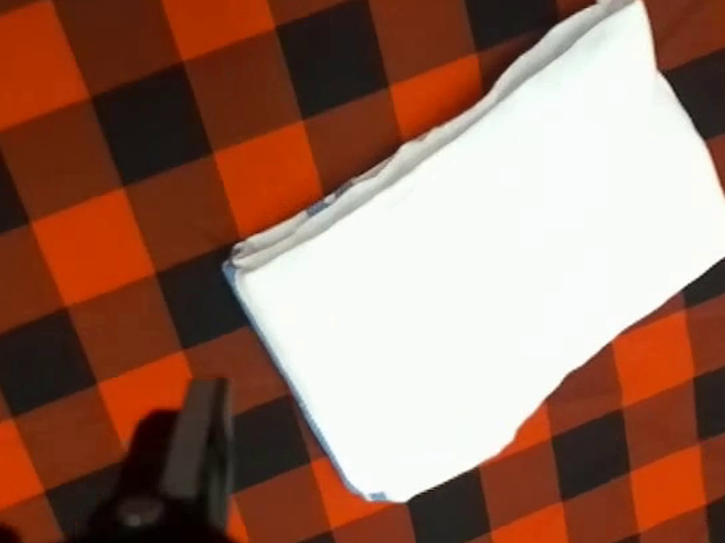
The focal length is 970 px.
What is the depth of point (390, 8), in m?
0.41
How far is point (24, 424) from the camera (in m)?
0.43
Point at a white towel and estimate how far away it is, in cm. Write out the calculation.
Position in the image: (447, 285)
Edge pixels: (297, 397), (691, 125)
Size in the image = √((691 - 297)² + (397 - 125)²) = 479 px
Real size ≈ 21.8 cm
Depth = focal length · real size / size in the image = 970 · 21.8 / 479 = 44.1 cm
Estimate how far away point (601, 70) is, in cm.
42.1
